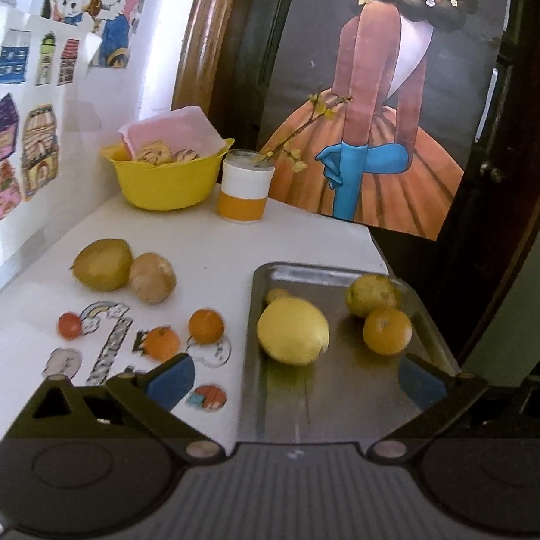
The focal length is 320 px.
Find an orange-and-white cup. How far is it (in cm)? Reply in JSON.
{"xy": [246, 173], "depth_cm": 46.2}
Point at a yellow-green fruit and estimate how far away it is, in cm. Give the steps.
Pixel: (292, 329)
Edges: (267, 306), (317, 356)
Size in pixels = √((317 - 267)² + (356 - 306)²) = 71 px
Real size ≈ 6.0 cm
Distance = focal length · real size / size in pixels = 320 · 6.0 / 71 = 27.0 cm
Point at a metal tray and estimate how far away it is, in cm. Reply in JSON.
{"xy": [347, 397], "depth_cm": 25.9}
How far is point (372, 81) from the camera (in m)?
0.696
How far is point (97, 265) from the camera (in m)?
0.271
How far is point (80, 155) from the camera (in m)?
0.361
